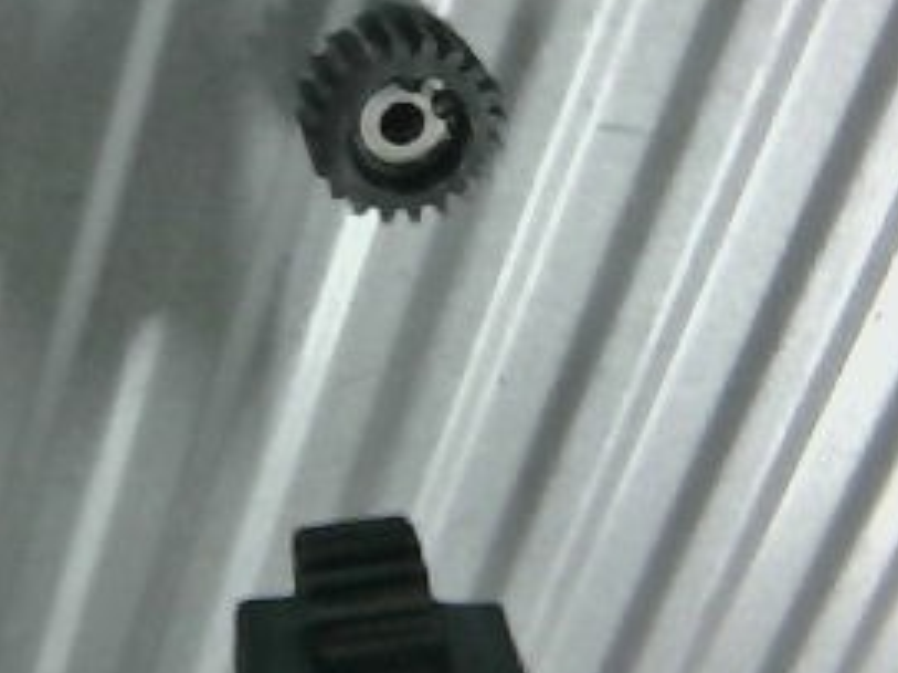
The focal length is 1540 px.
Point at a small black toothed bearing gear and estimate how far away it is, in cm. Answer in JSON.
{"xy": [402, 107], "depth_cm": 16.5}
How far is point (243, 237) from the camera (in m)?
0.18
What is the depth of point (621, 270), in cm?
18.1
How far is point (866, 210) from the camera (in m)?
0.18
